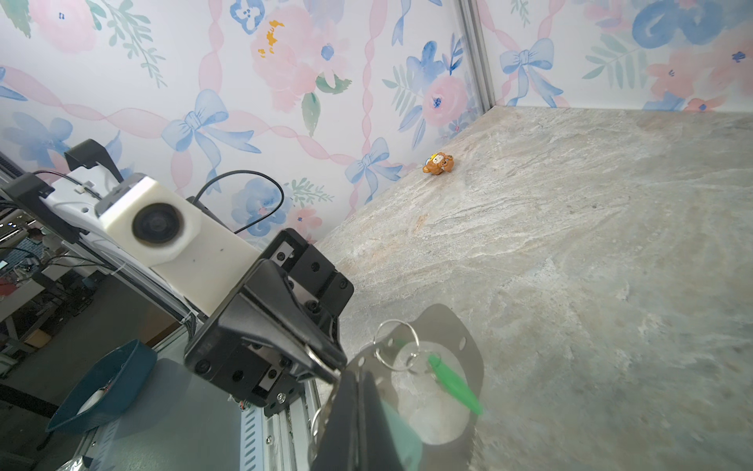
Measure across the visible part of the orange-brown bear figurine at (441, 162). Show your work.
Real span: about 7.0 cm
Opposite edges: (423, 167), (452, 160)
Span in the image = sqrt((452 - 423)^2 + (167 - 160)^2) = 30 px
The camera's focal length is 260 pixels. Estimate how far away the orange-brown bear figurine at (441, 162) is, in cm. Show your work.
Depth = focal length * real span / span in the image = 260 * 7.0 / 30 = 60.7 cm
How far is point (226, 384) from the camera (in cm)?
16.1
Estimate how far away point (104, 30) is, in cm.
47.3
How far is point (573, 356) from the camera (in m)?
0.28
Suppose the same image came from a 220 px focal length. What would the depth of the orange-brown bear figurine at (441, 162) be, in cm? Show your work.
Depth = focal length * real span / span in the image = 220 * 7.0 / 30 = 51.3 cm
